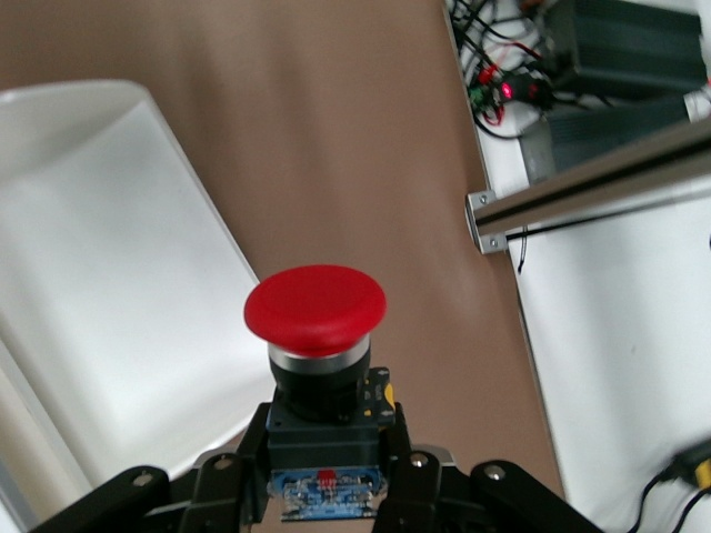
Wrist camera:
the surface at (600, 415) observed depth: 59 centimeters.
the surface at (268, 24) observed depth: 51 centimeters.
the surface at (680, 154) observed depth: 30 centimeters.
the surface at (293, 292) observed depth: 12 centimeters.
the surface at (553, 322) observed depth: 59 centimeters.
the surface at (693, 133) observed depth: 29 centimeters.
